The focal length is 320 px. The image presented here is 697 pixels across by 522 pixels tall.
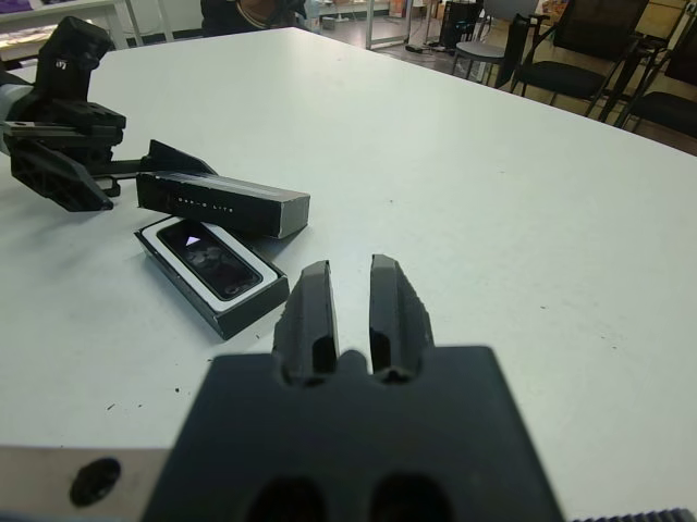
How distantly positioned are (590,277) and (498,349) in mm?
108

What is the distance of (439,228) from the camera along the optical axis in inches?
10.74

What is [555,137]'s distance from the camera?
16.16 inches

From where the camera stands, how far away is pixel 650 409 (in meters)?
0.172

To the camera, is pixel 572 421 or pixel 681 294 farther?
pixel 681 294

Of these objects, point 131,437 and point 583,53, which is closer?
point 131,437

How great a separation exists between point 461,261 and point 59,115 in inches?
12.75

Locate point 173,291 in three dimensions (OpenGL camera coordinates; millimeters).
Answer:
(-124, -9, -215)

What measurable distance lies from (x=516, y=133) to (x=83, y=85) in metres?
0.453

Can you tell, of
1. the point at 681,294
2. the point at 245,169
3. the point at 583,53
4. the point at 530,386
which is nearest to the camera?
the point at 530,386

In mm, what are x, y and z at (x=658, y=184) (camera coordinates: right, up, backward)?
(321, 102, -342)

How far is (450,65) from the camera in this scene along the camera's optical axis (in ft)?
9.191

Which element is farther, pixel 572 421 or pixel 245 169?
pixel 245 169

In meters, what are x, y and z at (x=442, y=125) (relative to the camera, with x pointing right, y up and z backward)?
(0.108, 0.201, -0.423)

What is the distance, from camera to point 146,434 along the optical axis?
154mm

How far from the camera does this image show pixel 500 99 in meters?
0.503

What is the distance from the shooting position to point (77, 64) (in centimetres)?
23.8

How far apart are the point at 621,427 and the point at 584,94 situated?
1986mm

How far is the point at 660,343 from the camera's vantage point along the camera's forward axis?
0.203m

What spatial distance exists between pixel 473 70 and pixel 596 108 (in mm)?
922

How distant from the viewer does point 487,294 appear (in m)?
0.225

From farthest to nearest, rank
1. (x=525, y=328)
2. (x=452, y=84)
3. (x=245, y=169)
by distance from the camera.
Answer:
1. (x=452, y=84)
2. (x=245, y=169)
3. (x=525, y=328)

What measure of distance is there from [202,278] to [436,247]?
0.556ft
